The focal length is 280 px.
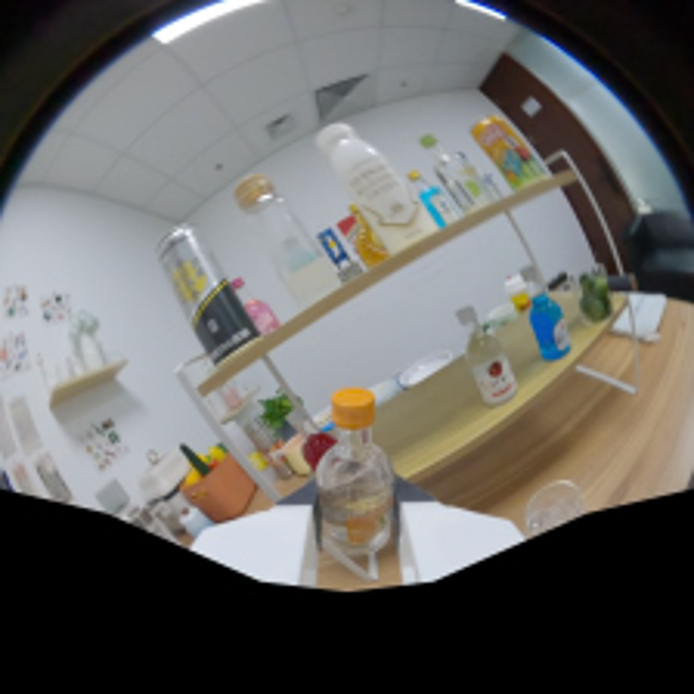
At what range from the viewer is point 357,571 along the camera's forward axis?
0.817 feet

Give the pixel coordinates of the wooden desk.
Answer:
(621, 426)

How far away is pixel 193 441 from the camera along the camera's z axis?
3.472 ft

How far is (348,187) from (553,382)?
265 millimetres

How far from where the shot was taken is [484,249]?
1919 mm

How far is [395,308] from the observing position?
202.7 cm

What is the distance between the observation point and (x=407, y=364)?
6.885 feet

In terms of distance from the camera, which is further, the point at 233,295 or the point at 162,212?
the point at 162,212

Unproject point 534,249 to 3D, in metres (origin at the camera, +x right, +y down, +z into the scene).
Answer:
(1.698, -0.904, 1.891)

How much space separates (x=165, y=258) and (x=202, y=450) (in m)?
1.158

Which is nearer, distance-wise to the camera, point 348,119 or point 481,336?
point 481,336

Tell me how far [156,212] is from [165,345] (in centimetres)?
129.2

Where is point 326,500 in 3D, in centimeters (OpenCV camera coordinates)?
(-0.9, 6.5, 10.3)

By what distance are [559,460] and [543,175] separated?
35.7cm

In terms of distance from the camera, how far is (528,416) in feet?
1.258

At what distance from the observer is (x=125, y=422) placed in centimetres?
73.0

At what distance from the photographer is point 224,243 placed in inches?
77.92

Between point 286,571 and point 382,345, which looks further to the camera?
point 382,345
